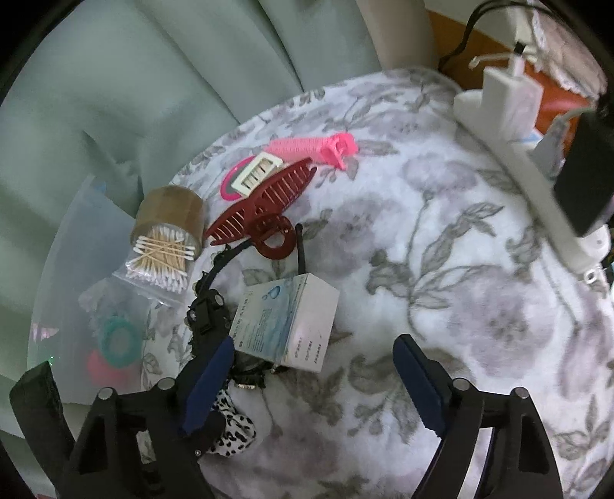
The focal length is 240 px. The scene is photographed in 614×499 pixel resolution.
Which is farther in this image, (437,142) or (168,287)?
(168,287)

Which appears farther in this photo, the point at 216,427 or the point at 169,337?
the point at 169,337

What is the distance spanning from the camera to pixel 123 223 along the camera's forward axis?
0.244 m

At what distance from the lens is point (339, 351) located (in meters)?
0.138

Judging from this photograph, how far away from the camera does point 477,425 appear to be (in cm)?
4.5

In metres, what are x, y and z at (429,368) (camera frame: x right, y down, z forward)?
(0.044, 0.037, 0.075)

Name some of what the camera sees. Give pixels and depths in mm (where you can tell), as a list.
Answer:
- white medicine box (286,321): 108 mm
- translucent container (73,261)

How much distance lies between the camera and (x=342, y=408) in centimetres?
12.2

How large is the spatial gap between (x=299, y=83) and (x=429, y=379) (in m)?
0.376

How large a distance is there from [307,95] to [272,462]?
425 millimetres

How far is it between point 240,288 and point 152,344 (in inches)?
6.21

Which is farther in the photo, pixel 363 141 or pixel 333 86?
pixel 333 86

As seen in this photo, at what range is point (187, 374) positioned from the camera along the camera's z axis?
7.2 cm

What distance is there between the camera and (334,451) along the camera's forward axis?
112 mm

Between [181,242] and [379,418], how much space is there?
247 mm

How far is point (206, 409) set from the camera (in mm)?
71

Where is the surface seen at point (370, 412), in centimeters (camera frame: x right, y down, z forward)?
(3.4, 8.2, 11.4)

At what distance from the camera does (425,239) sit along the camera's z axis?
14.0 cm
